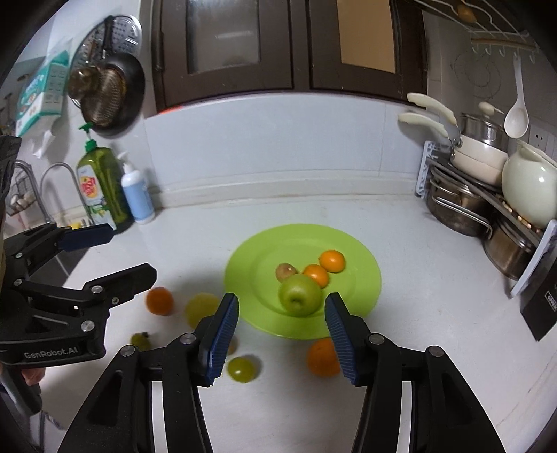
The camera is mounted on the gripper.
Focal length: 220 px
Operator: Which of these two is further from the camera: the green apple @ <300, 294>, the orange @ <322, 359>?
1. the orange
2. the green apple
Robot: 2
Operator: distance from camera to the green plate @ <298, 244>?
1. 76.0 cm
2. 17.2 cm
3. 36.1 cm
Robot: 3
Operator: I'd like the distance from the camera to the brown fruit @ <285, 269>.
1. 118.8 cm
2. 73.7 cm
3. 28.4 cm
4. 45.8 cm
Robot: 3
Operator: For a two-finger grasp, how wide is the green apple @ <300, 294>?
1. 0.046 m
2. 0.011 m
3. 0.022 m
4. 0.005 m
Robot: 1
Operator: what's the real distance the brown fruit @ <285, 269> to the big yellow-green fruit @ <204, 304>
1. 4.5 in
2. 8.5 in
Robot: 1
